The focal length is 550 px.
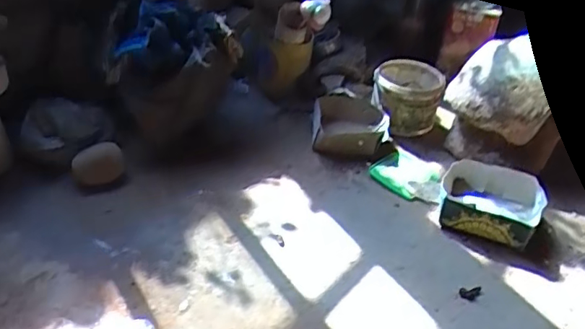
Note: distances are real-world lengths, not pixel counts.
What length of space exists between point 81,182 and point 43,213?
17.7 cm

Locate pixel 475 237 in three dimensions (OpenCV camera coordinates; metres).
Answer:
(0.371, 0.149, 1.112)

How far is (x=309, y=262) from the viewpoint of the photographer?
104.1cm

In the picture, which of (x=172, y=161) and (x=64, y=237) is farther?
(x=172, y=161)

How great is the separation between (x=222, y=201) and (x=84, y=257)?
300 millimetres

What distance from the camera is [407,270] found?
3.408 ft

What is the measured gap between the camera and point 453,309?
37.86 inches

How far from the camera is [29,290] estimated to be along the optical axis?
3.092 feet

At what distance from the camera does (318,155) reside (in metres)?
1.317

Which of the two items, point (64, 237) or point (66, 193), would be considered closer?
point (64, 237)

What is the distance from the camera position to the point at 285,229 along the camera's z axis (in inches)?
43.31

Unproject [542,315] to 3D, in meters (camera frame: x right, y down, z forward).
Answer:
(0.444, 0.269, 0.976)

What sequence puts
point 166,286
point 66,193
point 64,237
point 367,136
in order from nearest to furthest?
point 166,286 → point 64,237 → point 66,193 → point 367,136

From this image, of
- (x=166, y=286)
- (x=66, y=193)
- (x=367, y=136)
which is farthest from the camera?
(x=367, y=136)

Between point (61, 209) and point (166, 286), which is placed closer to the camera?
point (166, 286)

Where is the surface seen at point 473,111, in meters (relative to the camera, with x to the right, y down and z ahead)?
(0.407, -0.119, 1.234)

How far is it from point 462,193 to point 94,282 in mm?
779

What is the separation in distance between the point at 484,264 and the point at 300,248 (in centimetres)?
35.9

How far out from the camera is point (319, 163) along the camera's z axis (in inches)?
51.04

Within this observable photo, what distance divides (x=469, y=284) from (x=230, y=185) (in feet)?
1.776

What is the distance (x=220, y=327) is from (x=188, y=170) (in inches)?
17.61

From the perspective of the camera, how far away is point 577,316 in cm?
97.8

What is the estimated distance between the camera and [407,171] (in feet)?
4.145
